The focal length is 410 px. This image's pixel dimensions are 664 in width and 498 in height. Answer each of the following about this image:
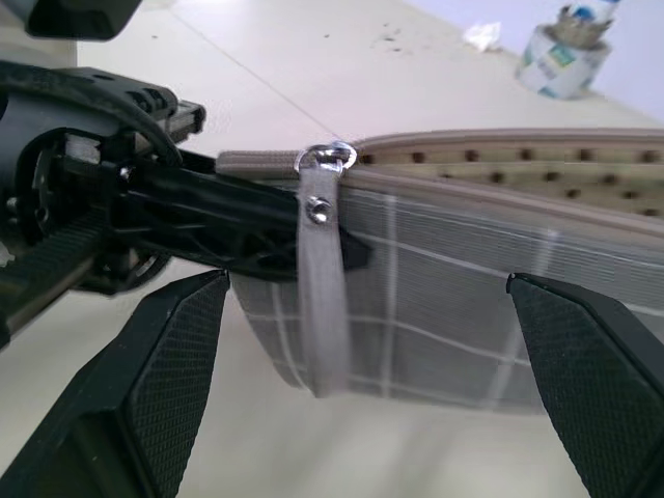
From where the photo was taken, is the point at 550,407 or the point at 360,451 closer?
the point at 550,407

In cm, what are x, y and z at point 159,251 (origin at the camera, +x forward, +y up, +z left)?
(12.2, -0.1, 5.0)

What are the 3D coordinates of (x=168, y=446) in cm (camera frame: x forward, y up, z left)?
(6.6, -3.2, 2.6)

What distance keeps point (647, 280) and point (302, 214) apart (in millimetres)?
98

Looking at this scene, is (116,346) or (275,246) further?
(275,246)

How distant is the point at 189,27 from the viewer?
0.493m

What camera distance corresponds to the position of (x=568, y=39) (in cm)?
47.8

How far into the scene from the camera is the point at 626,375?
63 mm

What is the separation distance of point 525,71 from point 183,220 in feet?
1.764

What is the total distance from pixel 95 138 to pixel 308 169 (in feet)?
0.191

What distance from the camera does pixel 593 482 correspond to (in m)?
0.067

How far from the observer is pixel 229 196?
0.378 ft

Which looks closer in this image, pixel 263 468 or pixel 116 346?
pixel 116 346

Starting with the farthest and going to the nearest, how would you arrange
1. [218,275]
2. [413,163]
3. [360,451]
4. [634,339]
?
[360,451] → [413,163] → [218,275] → [634,339]

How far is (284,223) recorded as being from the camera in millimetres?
114

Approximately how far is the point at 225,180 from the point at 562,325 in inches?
3.62

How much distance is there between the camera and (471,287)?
0.127m

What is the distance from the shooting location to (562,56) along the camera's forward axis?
487mm

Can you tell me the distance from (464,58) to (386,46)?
108 mm

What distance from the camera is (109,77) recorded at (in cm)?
12.3

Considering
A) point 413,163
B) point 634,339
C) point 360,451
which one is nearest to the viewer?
point 634,339

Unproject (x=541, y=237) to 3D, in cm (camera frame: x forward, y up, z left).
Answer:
(11.2, 0.3, -5.9)

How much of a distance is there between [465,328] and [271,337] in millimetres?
75
